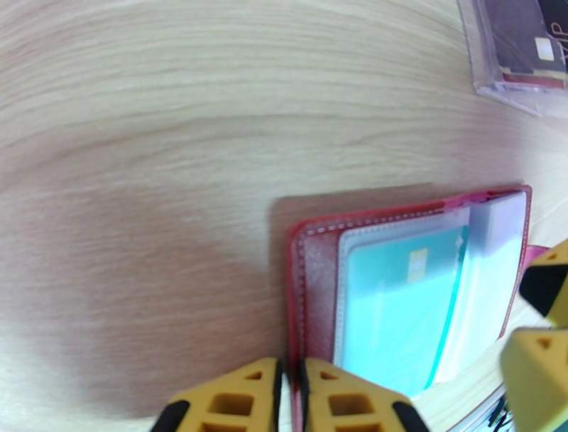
What's the range from the camera to the card holder at (x=312, y=284)? In mm, please.
About 83 mm from the camera.
Is pixel (x=414, y=85) or is pixel (x=242, y=45) the farther one from the camera?
Looks like pixel (x=414, y=85).
Tell me how far into the scene pixel (x=224, y=281) sits, measured from the camera. In mm, please.
Depth: 79 mm.
What's the camera's distance to pixel (x=163, y=195)? In mm, please.
Roughly 69 mm from the viewpoint.
